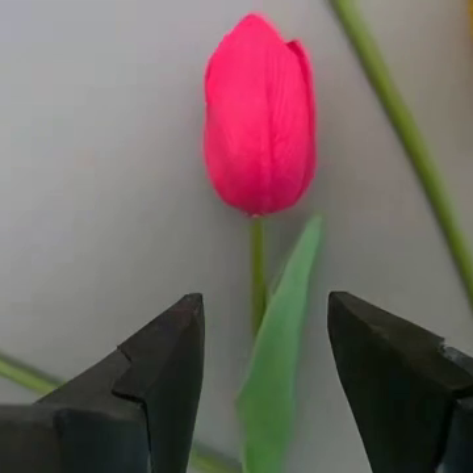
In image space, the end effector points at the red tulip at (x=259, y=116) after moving up.
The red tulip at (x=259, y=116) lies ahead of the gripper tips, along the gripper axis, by 0.009 metres.
